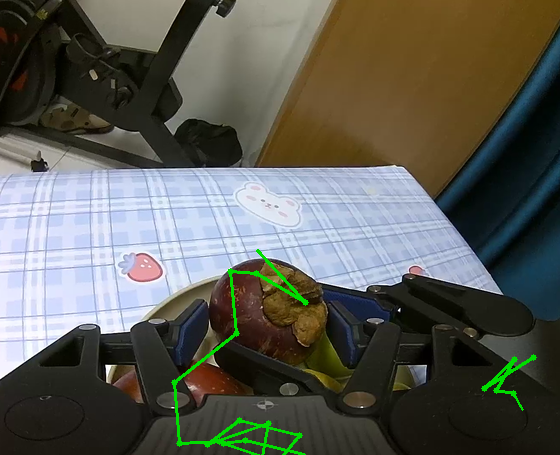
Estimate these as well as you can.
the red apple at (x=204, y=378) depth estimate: 10.4 cm
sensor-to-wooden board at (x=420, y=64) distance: 36.8 cm
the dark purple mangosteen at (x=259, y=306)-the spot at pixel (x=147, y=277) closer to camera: The dark purple mangosteen at (x=259, y=306)
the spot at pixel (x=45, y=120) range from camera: 82.7 cm
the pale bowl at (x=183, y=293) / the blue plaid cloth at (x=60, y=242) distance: 10.3 cm
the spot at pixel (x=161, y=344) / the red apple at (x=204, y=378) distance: 3.1 cm
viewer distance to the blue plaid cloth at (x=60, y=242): 18.2 cm
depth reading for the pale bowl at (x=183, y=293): 16.9 cm
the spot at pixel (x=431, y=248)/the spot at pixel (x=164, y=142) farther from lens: The spot at pixel (x=164, y=142)
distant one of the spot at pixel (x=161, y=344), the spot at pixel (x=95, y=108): The spot at pixel (x=95, y=108)
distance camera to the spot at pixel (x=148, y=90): 72.7 cm
